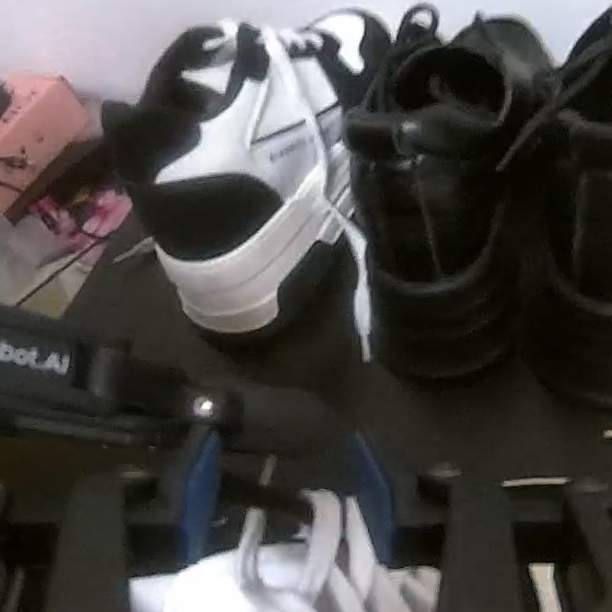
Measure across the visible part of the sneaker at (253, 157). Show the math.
True span ≈ 16.9 cm
Edges: (240, 24), (271, 331)
Span in pixels = √((271 − 240)² + (331 − 24)²) = 309 px
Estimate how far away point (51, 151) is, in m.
0.593
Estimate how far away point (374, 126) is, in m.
0.255
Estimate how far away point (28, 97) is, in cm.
58.8
